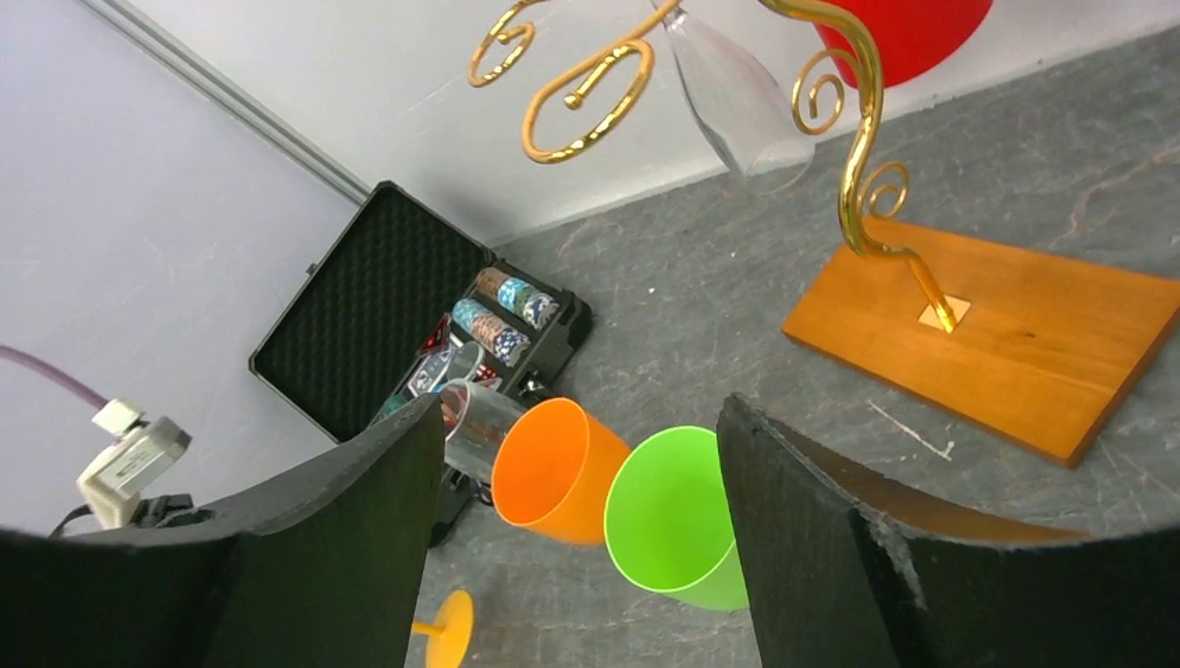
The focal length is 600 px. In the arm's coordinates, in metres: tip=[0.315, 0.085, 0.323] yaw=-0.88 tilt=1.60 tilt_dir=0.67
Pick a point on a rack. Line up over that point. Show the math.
Rack: pixel (856, 153)
Going straight down, the gripper lands at: (935, 656)
Gap right in the image ≈ 0.080 m, after correcting for the viewing angle (in raw pixels, the point is left of the landing spot)
Gap up in the image ≈ 0.187 m
Image right, in the arm's axes = (cos(yaw), sin(yaw)) = (cos(-0.88), sin(-0.88)) = (0.637, -0.771)
Image up, in the arm's axes = (-sin(yaw), cos(yaw)) = (0.771, 0.637)
Move = gap right * image right + gap up * image up = 0.080 * (0.637, -0.771) + 0.187 * (0.771, 0.637) = (0.195, 0.057) m
New position = tip + move = (0.315, 0.085) + (0.195, 0.057) = (0.510, 0.142) m
Distance to move = sqrt(0.195^2 + 0.057^2) = 0.203 m
Lined up before moving (within 0.02 m)? 0.203 >= 0.02, so no
